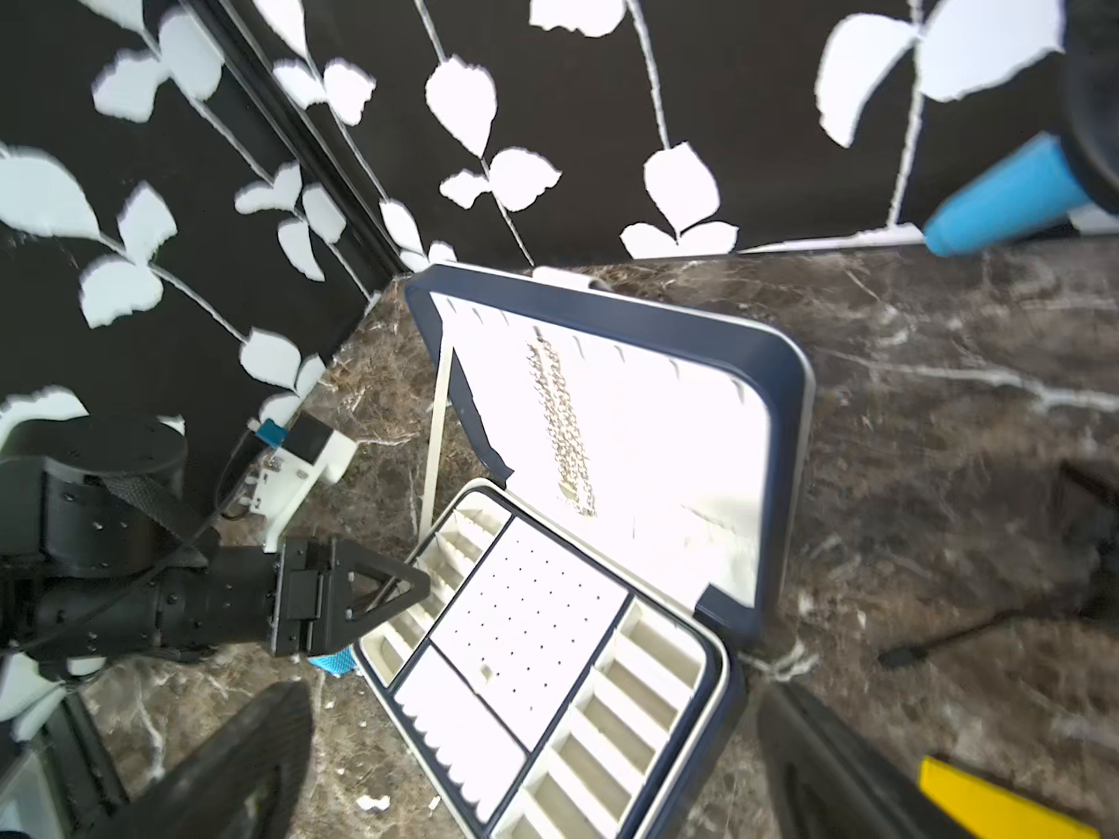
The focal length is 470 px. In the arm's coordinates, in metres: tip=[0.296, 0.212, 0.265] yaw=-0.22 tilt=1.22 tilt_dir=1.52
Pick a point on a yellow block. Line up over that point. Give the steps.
Yellow block: pixel (993, 814)
Where the gripper would land: (720, 812)
Gap right in the image ≈ 0.123 m
Gap up in the image ≈ -0.004 m
Image right, in the arm's axes = (cos(yaw), sin(yaw)) = (cos(-0.22), sin(-0.22)) = (0.976, -0.218)
Image up, in the arm's axes = (-sin(yaw), cos(yaw)) = (0.218, 0.976)
Move = gap right · image right + gap up · image up = 0.123 · (0.976, -0.218) + (-0.004) · (0.218, 0.976) = (0.119, -0.031) m
Goal = tip + move = (0.296, 0.212) + (0.119, -0.031) = (0.415, 0.181) m
Length of the move = √(0.119² + (-0.031)²) = 0.123 m
Lined up to begin with (within 0.02 m)? 0.123 ≥ 0.02, so no
